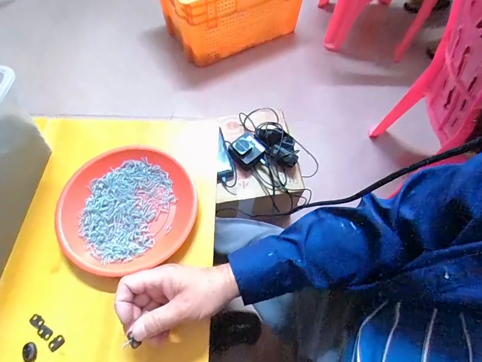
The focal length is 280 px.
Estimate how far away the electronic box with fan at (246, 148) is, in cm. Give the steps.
Edge pixels: (235, 139), (257, 163)
Real span: about 8.7 cm
Span in the image = sqrt((257 - 235)^2 + (163 - 139)^2) = 33 px
Distance from the camera = focal length * real span / span in the image = 280 * 8.7 / 33 = 73.8 cm
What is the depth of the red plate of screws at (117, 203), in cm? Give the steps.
Edge pixels: (55, 211), (197, 211)
Real span: about 21.1 cm
Span in the image = 197 - 55 = 142 px
Distance from the camera = focal length * real span / span in the image = 280 * 21.1 / 142 = 41.6 cm
